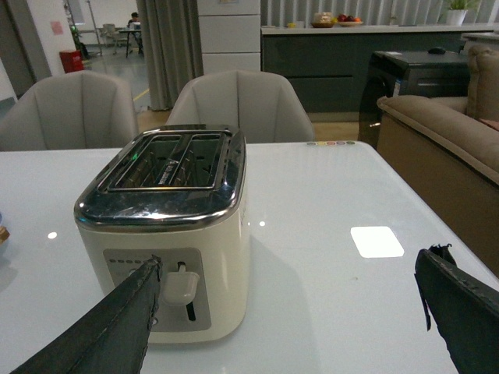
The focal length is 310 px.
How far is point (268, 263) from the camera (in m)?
0.469
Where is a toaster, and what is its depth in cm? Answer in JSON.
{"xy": [168, 234], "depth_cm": 25.2}
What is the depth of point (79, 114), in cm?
104.8
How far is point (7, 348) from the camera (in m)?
0.359
